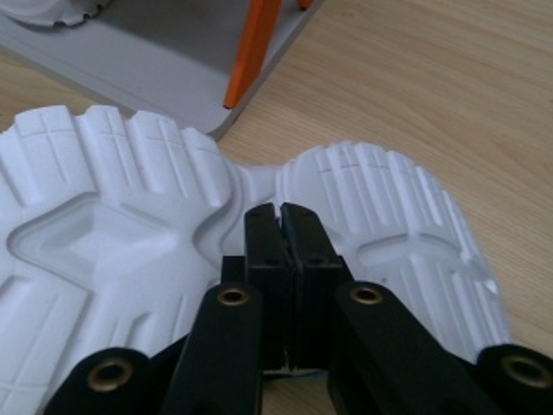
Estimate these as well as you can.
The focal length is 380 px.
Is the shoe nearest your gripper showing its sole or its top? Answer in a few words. Showing its sole
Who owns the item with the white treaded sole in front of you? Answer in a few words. Can't tell from the photo.
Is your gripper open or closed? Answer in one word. Closed
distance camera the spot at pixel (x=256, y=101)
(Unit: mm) Seen from the camera, the spot at pixel (x=256, y=101) lies at a depth of 260 millimetres.
